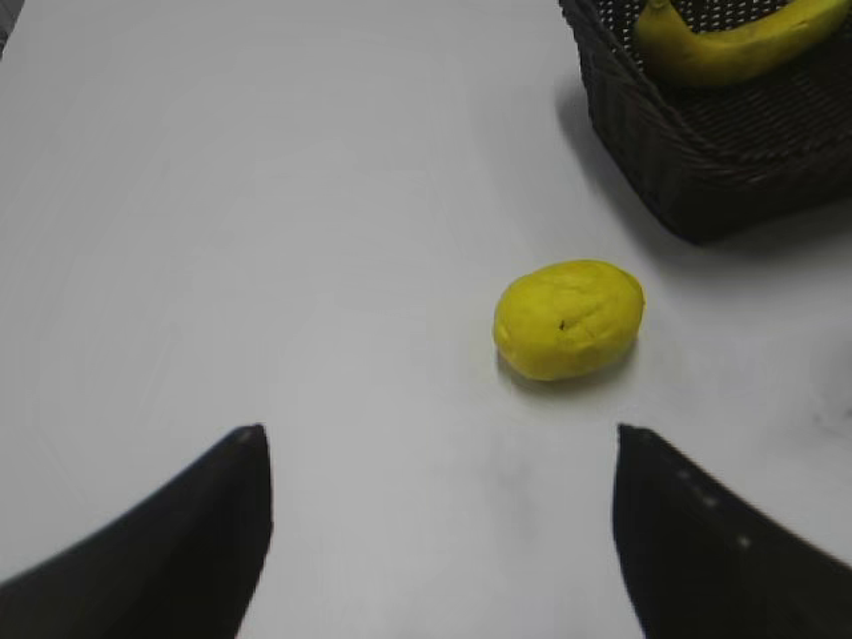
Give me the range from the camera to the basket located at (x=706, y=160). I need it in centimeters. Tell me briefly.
The basket located at (x=706, y=160) sits 32.9 cm from the camera.

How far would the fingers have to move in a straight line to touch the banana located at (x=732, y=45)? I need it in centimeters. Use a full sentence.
From the fingertips, the distance to the banana located at (x=732, y=45) comes to 43.2 cm.

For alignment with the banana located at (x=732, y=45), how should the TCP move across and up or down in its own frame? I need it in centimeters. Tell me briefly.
You'd move 19.9 cm right and 7.8 cm up.

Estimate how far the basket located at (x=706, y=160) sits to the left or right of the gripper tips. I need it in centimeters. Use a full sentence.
Seen from the wrist camera, the basket located at (x=706, y=160) is offset from the fingertips by 13.5 cm right.

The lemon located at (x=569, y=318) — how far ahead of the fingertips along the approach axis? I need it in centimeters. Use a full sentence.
Along the gripper's pointing direction, the lemon located at (x=569, y=318) lies ahead of the fingertips by 20.8 cm.

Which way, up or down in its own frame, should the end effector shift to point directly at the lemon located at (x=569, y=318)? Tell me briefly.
Move the gripper down.

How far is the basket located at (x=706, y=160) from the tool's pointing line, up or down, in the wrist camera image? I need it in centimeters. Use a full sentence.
In tool coordinates, the vertical delta from the gripper's pointing axis to the basket located at (x=706, y=160) is 2.3 cm up.

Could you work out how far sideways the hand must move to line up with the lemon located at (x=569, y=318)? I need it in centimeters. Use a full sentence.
Compared with the fingertips, the lemon located at (x=569, y=318) sits off to the side by 6.8 cm right.

